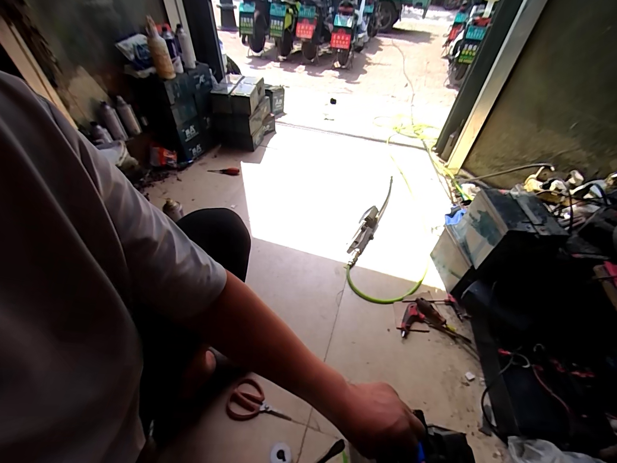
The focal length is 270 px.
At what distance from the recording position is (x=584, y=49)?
2.913 feet

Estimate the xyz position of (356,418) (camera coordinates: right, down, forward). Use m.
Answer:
(0.065, 0.258, 0.371)

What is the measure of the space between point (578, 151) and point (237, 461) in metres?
1.443

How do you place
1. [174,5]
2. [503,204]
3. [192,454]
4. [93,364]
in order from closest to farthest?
[93,364] → [192,454] → [503,204] → [174,5]

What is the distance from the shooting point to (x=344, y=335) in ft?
2.725

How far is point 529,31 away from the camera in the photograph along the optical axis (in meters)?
1.054

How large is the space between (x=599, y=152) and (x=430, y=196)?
2.103ft

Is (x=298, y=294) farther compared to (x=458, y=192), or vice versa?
(x=458, y=192)

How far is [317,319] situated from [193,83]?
122.9cm

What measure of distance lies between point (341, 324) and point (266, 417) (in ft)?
1.068

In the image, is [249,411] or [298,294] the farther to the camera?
[298,294]

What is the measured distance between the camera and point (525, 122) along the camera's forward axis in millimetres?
1077

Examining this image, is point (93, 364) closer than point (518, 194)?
Yes

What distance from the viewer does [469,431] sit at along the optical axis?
675 mm

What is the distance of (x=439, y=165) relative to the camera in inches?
63.10

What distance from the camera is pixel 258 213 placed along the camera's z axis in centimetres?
201.8

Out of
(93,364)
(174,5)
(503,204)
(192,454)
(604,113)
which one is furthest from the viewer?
(174,5)

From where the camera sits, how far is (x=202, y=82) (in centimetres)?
132.4

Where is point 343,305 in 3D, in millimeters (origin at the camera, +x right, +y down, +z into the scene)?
(117, 246, 896)

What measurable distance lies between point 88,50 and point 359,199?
1.597 meters

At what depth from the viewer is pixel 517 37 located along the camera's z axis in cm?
110.8

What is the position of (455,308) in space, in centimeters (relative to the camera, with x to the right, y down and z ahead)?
(48.6, 25.6, 88.9)

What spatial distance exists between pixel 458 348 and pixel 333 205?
132.8 cm
